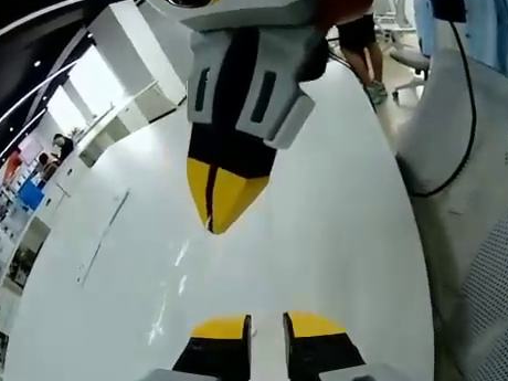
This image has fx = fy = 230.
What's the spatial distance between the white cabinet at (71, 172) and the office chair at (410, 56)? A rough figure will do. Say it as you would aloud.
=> Three hundred nineteen centimetres
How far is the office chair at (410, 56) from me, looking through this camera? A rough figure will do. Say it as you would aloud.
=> One hundred twenty-one centimetres
